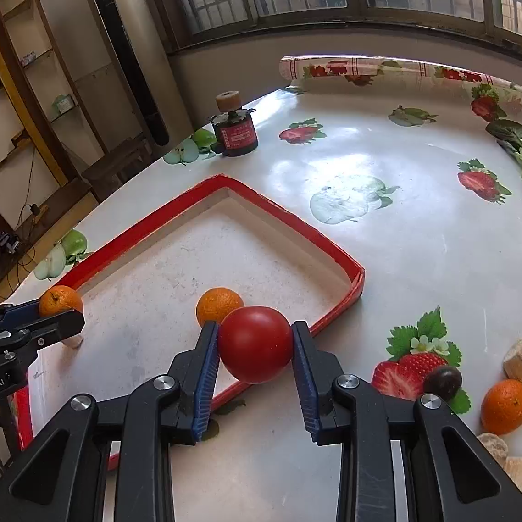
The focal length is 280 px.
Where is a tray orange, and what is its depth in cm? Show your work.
Pixel: (219, 305)
Endpoints: (196, 319), (234, 291)
Size in pixels = √((234 - 196)² + (319 - 291)²) = 47 px
Actual size ≈ 3.3 cm
Depth = focal length · actual size / size in pixels = 280 · 3.3 / 47 = 19.7 cm
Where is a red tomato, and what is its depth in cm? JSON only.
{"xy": [255, 344], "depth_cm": 10.0}
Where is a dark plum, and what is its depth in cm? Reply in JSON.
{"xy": [443, 381], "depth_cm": 12.5}
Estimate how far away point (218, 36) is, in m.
1.46
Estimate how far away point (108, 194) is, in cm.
150.7
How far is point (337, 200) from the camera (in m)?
0.28
